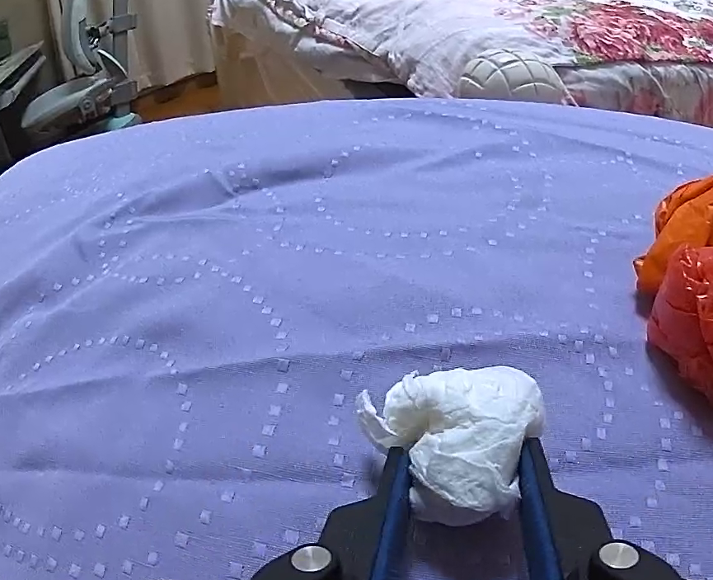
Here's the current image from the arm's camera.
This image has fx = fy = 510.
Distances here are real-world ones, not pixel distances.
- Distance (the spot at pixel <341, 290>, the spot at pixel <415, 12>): 0.45 m
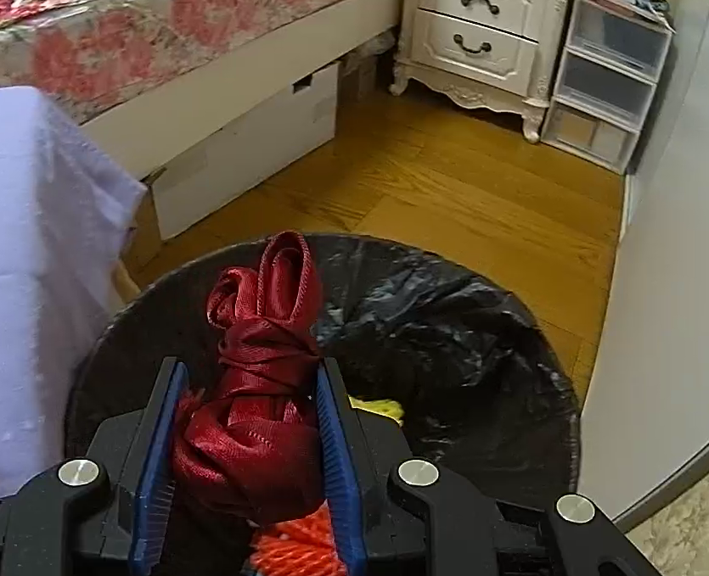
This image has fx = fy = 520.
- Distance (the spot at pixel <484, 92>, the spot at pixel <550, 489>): 1.56 m
